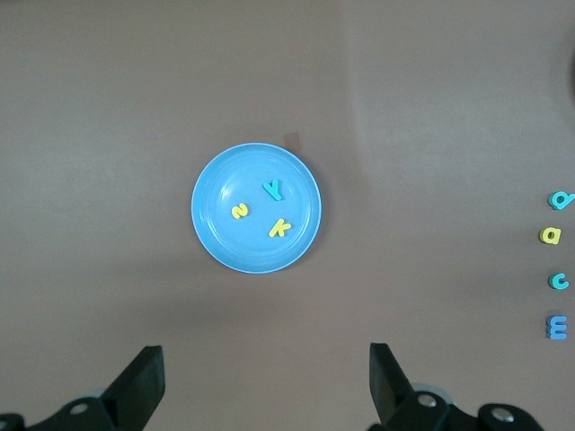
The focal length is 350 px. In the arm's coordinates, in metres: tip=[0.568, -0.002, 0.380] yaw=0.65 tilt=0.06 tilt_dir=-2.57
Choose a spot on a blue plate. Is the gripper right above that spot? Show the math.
Blue plate: pixel (220, 180)
Going straight down, the gripper lands at: (299, 239)
Error right in the image ~ -0.121 m
Error up in the image ~ 0.093 m
Image right, in the arm's axes = (cos(yaw), sin(yaw)) = (cos(0.65), sin(0.65)) = (0.796, 0.605)
Image up, in the arm's axes = (-sin(yaw), cos(yaw)) = (-0.605, 0.796)
Move = error right * image right + error up * image up = -0.121 * (0.796, 0.605) + 0.093 * (-0.605, 0.796) = (-0.153, 0.001) m
Goal = tip + move = (0.568, -0.002) + (-0.153, 0.001) = (0.415, -0.001) m
Distance to move = sqrt((-0.153)**2 + 0.001**2) = 0.153 m
Lined up (within 0.02 m)? 0.153 >= 0.02, so no
